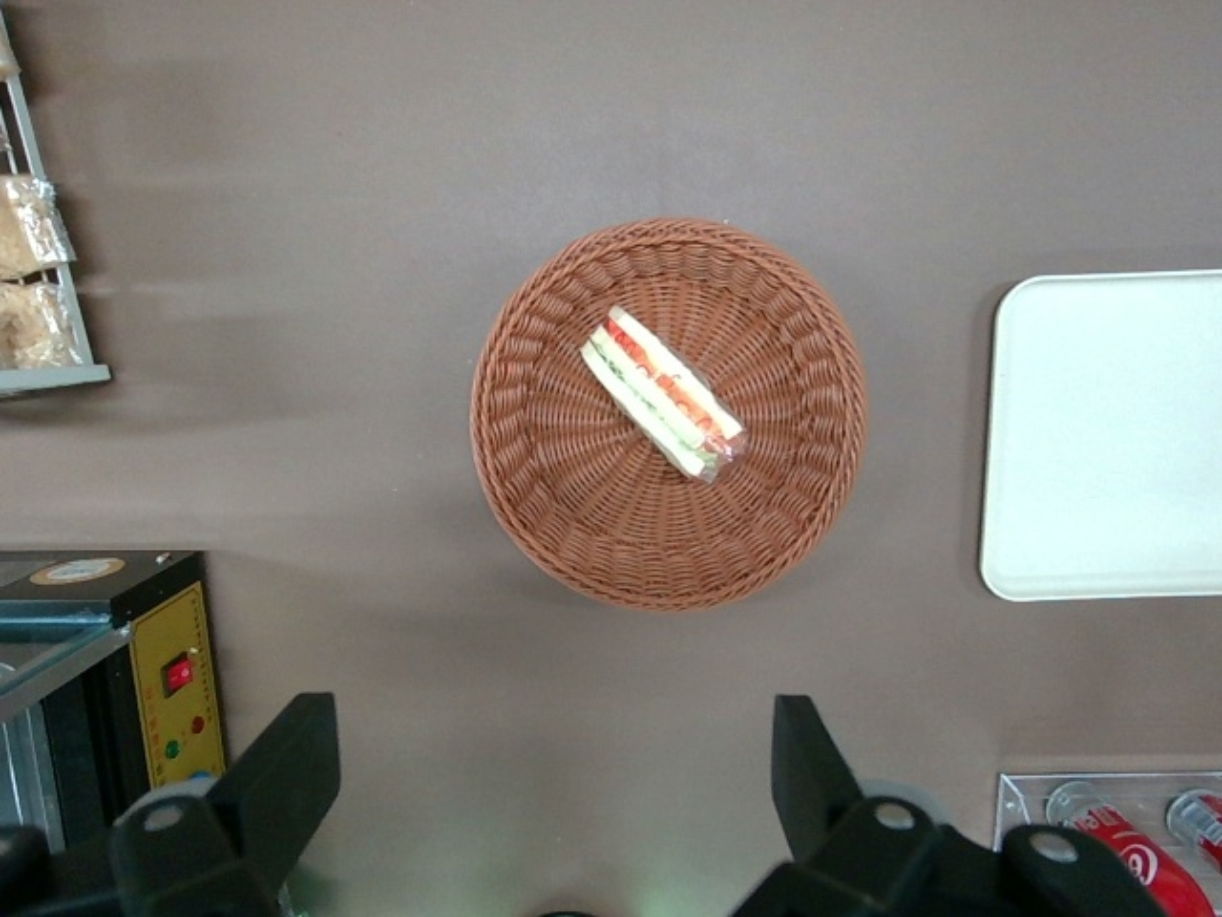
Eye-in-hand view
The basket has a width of 28.9 cm.
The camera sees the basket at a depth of 60.3 cm.
